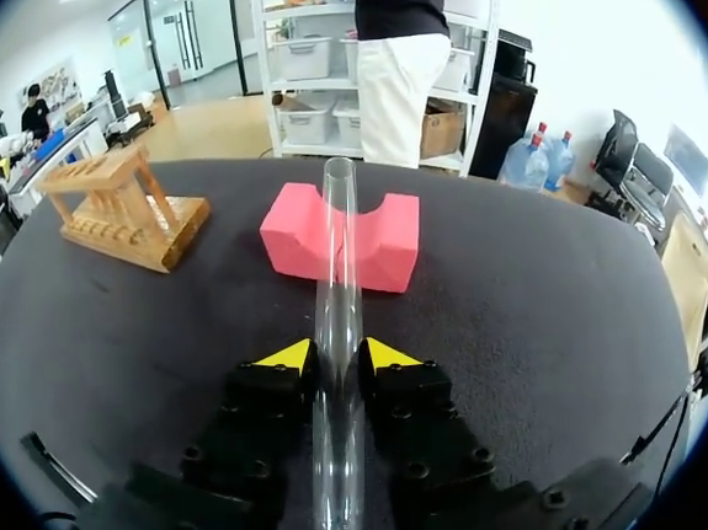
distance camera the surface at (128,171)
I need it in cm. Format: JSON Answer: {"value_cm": 10}
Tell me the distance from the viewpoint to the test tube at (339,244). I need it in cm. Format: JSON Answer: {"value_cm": 14}
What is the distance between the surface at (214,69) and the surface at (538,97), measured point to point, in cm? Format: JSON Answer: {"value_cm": 383}
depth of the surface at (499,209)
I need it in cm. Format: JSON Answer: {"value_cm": 20}
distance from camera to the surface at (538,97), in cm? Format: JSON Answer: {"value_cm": 118}
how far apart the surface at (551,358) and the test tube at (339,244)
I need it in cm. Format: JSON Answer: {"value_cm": 15}
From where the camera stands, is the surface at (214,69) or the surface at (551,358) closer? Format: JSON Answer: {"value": "surface at (551,358)"}
